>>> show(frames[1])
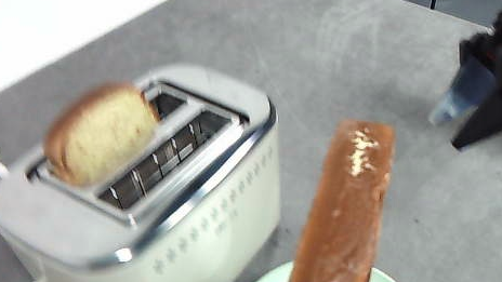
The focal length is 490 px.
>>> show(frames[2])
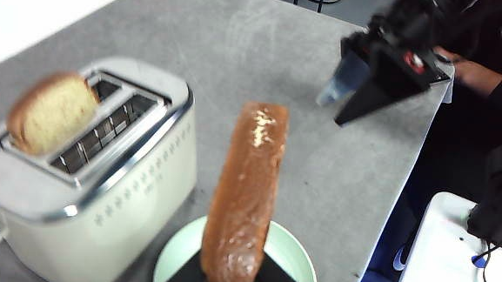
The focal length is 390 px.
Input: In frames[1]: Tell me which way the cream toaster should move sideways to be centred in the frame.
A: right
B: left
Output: A: right
